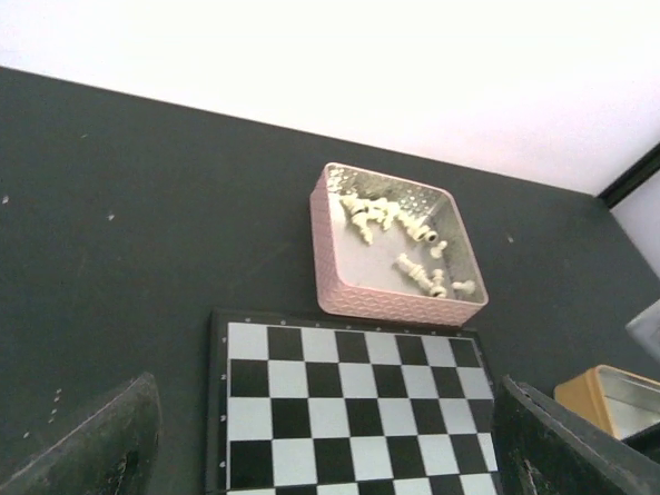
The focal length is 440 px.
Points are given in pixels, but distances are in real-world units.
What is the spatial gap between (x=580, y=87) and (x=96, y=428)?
2.524 feet

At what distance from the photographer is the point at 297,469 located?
12.28 inches

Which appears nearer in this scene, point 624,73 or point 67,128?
point 67,128

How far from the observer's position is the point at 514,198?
0.71m

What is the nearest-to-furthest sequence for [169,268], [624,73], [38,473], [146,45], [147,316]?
1. [38,473]
2. [147,316]
3. [169,268]
4. [146,45]
5. [624,73]

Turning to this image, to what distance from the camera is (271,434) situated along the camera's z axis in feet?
1.05

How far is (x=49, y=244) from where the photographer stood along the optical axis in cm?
36.7

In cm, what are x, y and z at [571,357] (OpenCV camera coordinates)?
(28.9, 13.2, 52.0)

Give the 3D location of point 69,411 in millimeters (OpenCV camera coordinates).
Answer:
(-180, 113, 296)

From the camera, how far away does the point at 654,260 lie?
2.578 feet

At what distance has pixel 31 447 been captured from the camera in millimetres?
61

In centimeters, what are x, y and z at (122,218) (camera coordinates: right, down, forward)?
(-19.6, -2.7, 41.1)

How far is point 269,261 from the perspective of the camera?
0.44 metres

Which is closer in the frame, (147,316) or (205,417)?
(205,417)

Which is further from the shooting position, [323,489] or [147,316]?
[147,316]

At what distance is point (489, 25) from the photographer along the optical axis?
0.56 m

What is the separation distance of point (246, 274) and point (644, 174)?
0.78 meters

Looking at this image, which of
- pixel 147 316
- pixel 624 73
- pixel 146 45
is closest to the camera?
pixel 147 316

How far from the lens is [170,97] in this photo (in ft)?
1.84

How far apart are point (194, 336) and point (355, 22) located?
1.340 feet

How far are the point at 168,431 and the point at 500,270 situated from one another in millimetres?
442

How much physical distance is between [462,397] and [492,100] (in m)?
0.45

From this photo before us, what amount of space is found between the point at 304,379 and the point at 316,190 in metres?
0.23
